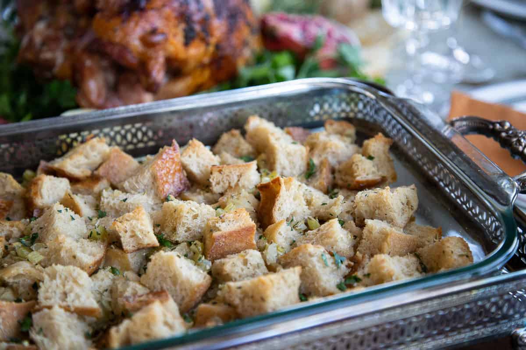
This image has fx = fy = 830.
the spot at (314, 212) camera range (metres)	0.493
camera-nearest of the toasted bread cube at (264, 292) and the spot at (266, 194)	toasted bread cube at (264, 292)
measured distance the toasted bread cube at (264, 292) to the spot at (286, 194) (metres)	0.092
